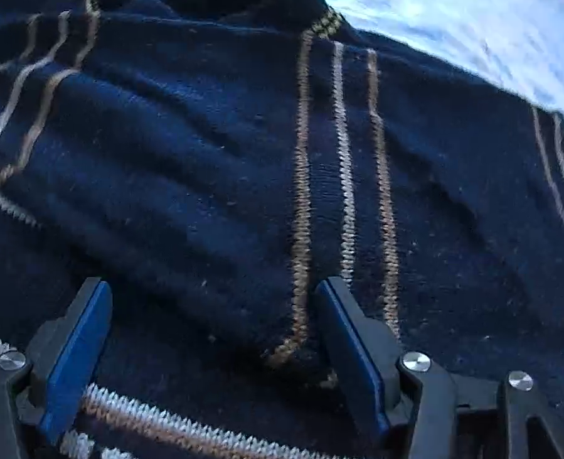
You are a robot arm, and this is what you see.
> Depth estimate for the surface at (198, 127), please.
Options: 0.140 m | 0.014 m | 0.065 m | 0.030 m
0.140 m
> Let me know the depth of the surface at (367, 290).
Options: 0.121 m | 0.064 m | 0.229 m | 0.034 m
0.121 m
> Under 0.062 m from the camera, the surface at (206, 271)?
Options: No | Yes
No
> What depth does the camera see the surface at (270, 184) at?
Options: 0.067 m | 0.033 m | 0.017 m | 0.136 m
0.136 m
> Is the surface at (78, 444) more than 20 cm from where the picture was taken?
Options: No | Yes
No
